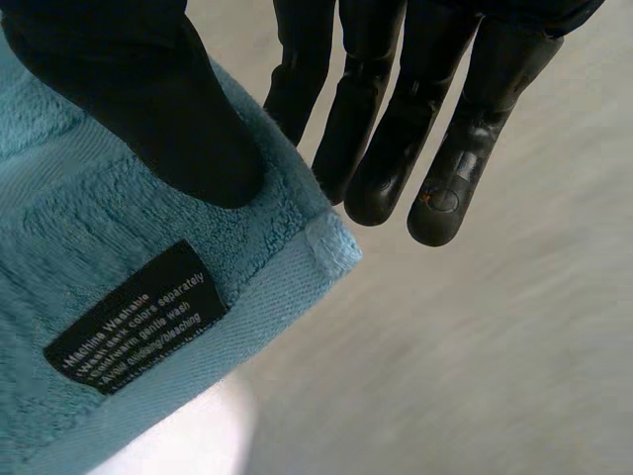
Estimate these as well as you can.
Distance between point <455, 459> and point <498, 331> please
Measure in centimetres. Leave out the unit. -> 24.9
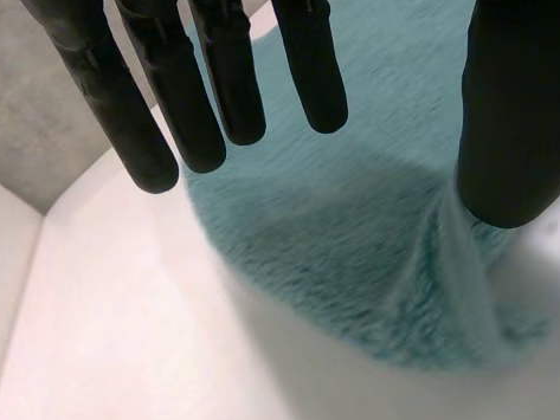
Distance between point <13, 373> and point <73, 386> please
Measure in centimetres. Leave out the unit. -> 10.8
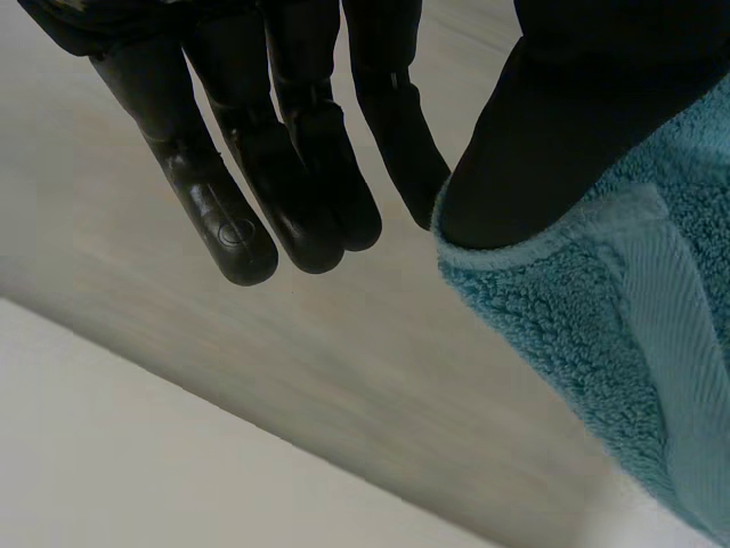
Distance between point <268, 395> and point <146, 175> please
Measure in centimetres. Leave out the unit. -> 33.0
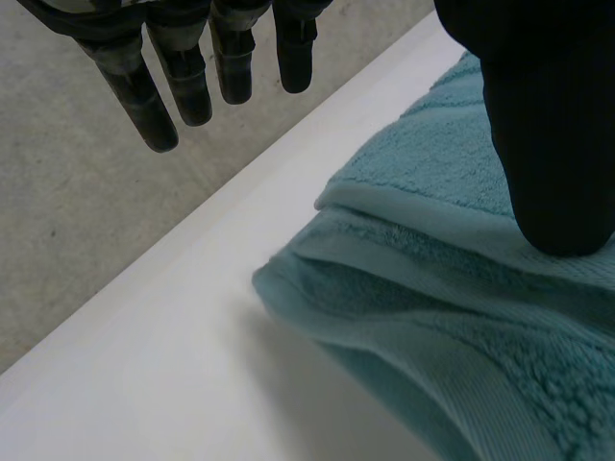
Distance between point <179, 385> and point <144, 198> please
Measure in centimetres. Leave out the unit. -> 33.4
